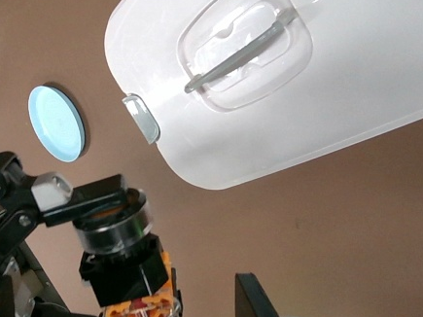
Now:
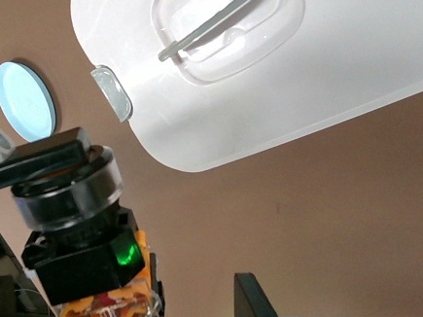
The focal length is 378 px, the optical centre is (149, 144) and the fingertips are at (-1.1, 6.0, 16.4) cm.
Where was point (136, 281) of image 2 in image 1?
[162, 290]
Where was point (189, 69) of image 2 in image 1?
[211, 98]
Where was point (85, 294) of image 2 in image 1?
[124, 299]
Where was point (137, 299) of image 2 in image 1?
[163, 304]
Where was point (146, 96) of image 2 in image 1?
[172, 121]
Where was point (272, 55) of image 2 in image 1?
[285, 87]
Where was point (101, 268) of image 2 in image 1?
[137, 281]
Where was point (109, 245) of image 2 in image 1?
[143, 264]
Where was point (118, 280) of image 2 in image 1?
[149, 290]
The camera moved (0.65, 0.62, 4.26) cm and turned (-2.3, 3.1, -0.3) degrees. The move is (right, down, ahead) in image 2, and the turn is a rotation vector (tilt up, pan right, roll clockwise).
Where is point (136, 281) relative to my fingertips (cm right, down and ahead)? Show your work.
Match in image 1: (162, 290)
Lens distortion: small
With the camera's turn undone = (162, 290) rotated by (2.3, -3.1, 0.3) degrees = (141, 273)
Shift in y = 273 - 281 = -8 px, too small to triangulate
Depth ~ 18.0 cm
Right of the camera = (x - centre x) * depth / focal length = (136 - 149) * 18.0 / 378 = -0.6 cm
Down from the camera = (y - centre y) * depth / focal length = (281 - 144) * 18.0 / 378 = 6.5 cm
Offset = (right, down, depth) - fingertips = (-0.6, 6.5, 18.0) - (-1.1, 6.0, 16.4) = (0.5, 0.5, 1.6) cm
Would the fingertips close on that exact spot? no
